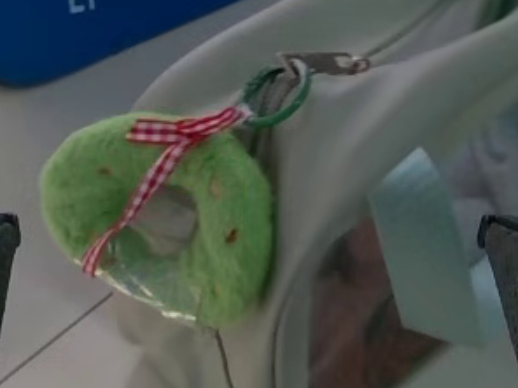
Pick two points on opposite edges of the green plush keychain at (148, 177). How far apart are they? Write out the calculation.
Actual span ≈ 6.6 cm
Edges: (51, 157), (271, 203)
Apparent span = √((271 − 51)² + (203 − 157)²) = 225 px
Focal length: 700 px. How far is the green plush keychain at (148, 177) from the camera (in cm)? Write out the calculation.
Depth = focal length × actual span / apparent span = 700 × 6.6 / 225 = 20.5 cm
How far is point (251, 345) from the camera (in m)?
0.21
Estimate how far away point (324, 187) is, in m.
0.18
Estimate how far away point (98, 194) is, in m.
0.20
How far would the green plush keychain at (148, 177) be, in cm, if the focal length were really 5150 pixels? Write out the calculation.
Depth = focal length × actual span / apparent span = 5150 × 6.6 / 225 = 151.1 cm
